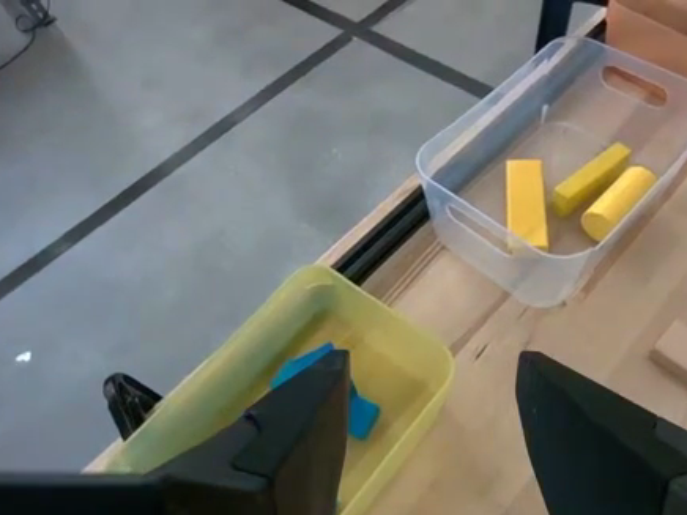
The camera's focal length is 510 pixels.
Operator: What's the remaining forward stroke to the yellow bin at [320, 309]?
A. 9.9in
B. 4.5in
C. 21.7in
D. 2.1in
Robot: A
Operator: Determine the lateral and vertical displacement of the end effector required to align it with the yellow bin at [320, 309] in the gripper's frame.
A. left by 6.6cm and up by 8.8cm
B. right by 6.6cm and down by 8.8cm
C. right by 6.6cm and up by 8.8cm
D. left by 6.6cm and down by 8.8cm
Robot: D
